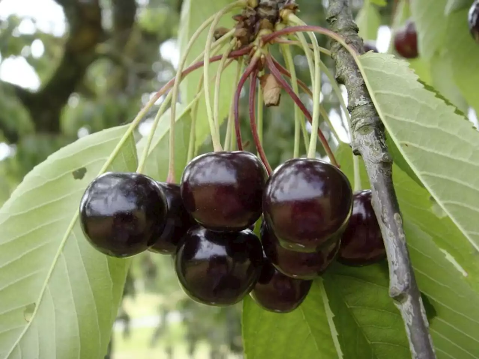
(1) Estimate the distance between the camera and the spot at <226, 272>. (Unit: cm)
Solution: About 21.3 centimetres
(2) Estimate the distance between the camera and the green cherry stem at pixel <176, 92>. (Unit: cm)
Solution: About 23.8 centimetres
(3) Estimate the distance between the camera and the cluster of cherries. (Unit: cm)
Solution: About 20.5 centimetres
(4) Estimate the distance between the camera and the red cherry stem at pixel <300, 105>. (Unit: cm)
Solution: About 23.3 centimetres
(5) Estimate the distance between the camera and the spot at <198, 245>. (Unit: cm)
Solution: About 21.5 centimetres
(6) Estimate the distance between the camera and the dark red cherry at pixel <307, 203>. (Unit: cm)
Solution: About 19.3 centimetres
